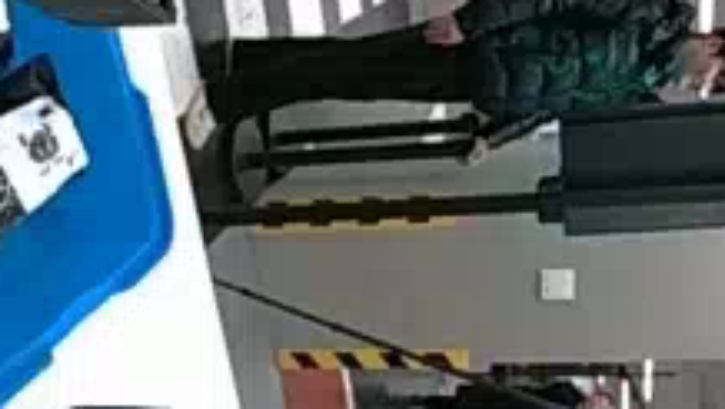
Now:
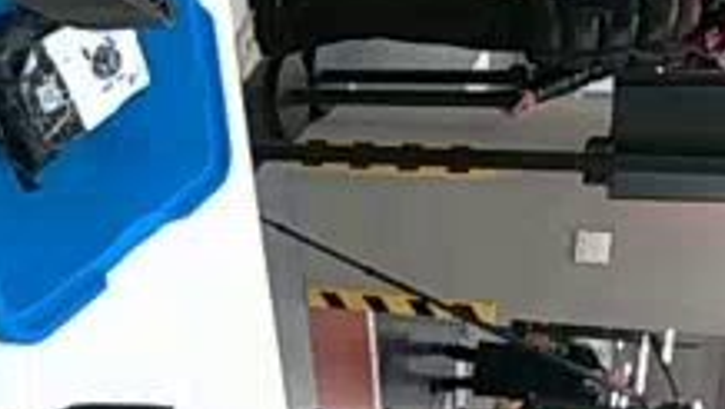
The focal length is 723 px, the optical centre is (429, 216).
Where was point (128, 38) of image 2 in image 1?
[63, 123]
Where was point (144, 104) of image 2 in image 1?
[85, 183]
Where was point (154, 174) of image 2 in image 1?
[98, 250]
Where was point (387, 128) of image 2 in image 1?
[345, 184]
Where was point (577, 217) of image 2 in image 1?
[538, 256]
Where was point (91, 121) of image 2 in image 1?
[31, 203]
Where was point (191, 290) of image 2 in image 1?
[145, 360]
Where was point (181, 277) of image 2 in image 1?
[134, 348]
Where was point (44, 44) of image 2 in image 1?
out of view
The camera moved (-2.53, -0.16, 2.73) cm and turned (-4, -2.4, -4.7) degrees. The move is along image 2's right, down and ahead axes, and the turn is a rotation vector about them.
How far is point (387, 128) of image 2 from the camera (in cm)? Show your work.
Match in image 1: (345, 184)
Lens distortion: small
Without the rotation = (345, 184) rotated by (4, 2.4, 4.7) degrees = (380, 128)
Parallax in x = 380 − 387 = -7 px, too small to triangulate
Estimated depth ≈ 289.2 cm
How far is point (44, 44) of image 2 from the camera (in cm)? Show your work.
Match in image 1: out of view, so can't triangulate
Estimated depth ≈ 37.3 cm
